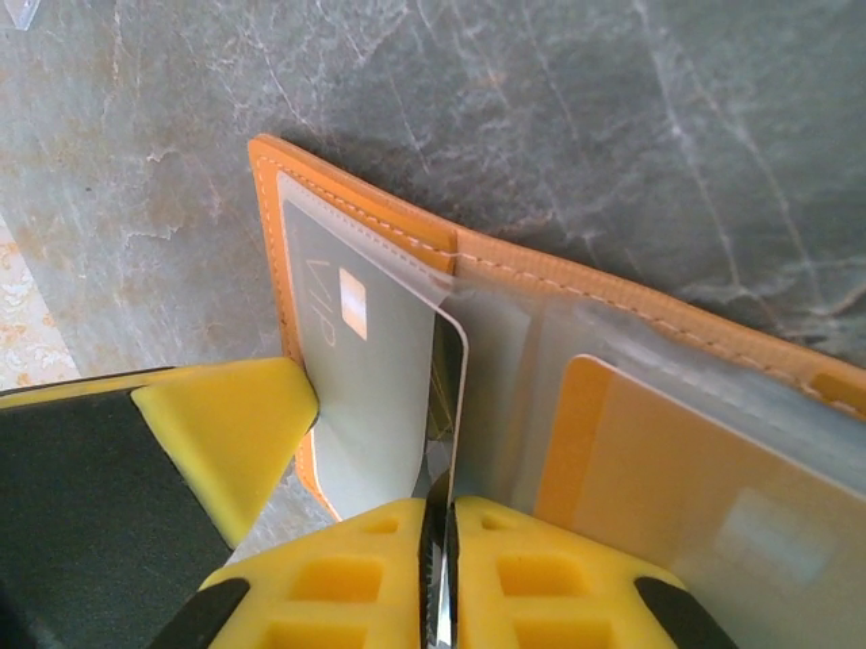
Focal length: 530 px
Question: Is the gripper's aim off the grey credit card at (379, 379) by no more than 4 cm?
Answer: Yep

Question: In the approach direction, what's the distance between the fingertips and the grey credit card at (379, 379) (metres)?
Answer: The grey credit card at (379, 379) is 0.016 m ahead.

